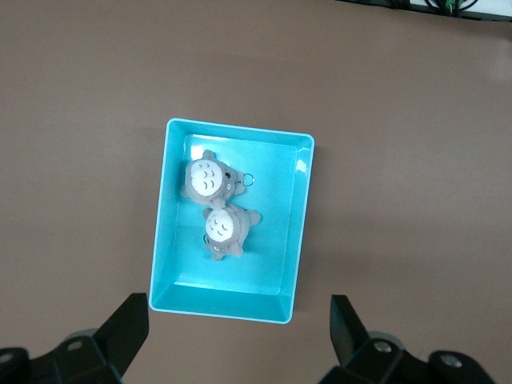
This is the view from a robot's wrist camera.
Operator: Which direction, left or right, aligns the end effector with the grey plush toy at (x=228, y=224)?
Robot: left
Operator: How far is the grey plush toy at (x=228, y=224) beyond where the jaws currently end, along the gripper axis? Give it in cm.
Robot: 37 centimeters
